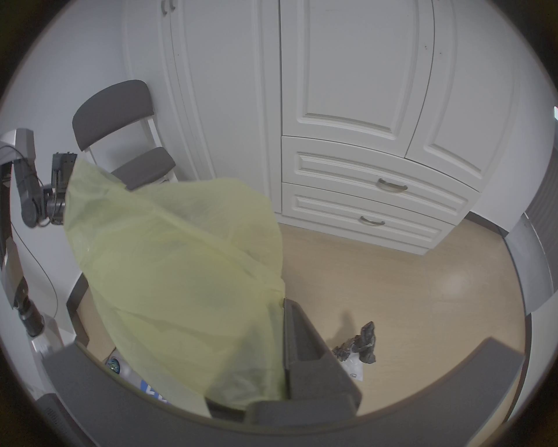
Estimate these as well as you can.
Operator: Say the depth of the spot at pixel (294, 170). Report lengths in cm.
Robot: 52.7 centimetres
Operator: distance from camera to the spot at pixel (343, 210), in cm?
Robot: 58.4 centimetres
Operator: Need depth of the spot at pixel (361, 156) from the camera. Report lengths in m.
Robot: 0.405 metres
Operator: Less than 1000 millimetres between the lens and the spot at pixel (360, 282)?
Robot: Yes
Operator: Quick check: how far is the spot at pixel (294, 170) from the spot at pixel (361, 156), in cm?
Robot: 23.5 centimetres
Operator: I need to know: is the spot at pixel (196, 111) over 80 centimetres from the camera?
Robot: No
